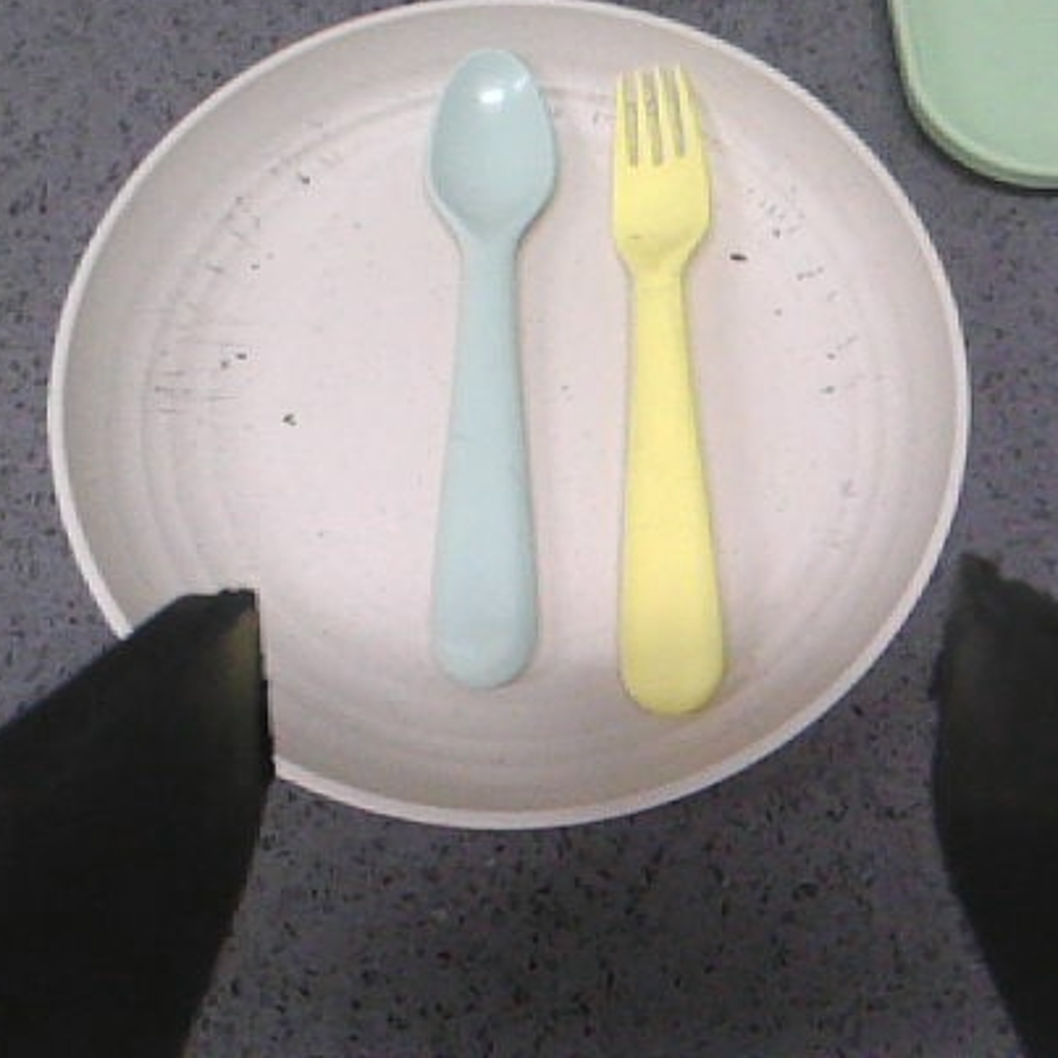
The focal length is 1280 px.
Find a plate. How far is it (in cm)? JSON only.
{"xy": [255, 379], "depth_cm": 30.3}
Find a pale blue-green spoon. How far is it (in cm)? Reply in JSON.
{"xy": [489, 363], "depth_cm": 30.1}
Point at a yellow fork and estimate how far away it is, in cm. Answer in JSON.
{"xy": [662, 389], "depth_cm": 29.5}
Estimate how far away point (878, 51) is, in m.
0.36
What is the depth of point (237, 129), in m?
0.31
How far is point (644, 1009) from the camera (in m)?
0.25
